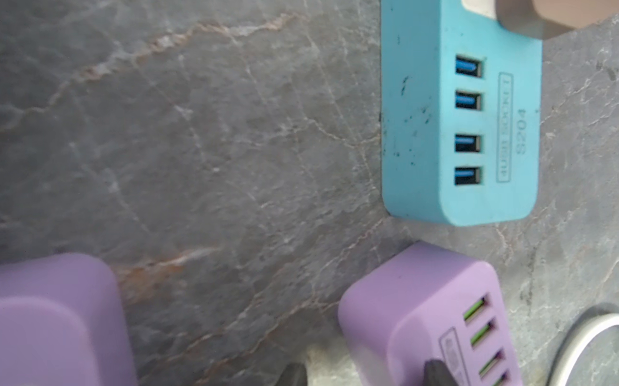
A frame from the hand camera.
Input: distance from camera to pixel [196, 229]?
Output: Around 0.097 m
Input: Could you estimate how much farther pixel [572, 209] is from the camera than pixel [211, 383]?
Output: Around 0.066 m
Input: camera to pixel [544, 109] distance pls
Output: Around 0.153 m
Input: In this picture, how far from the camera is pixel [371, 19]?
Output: Around 0.114 m
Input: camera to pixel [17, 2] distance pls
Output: Around 0.083 m
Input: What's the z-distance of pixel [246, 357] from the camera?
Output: Around 0.104 m
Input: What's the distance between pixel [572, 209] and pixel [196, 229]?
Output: Around 0.198 m
